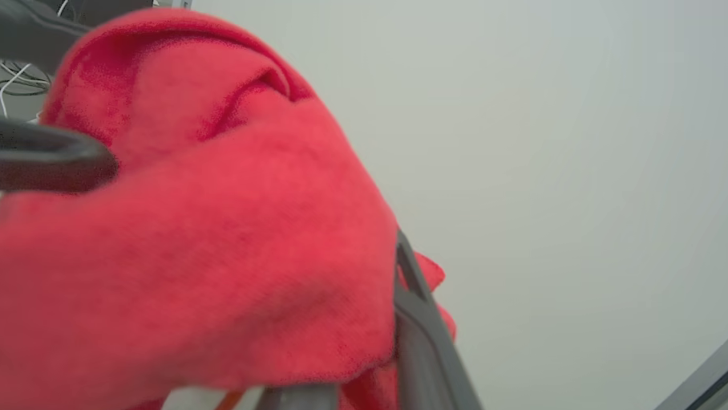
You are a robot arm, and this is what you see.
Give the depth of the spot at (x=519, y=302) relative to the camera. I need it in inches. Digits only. 22
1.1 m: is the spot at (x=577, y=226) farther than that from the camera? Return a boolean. False
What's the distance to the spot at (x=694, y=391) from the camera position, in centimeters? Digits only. 49
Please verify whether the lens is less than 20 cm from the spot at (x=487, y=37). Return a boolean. False
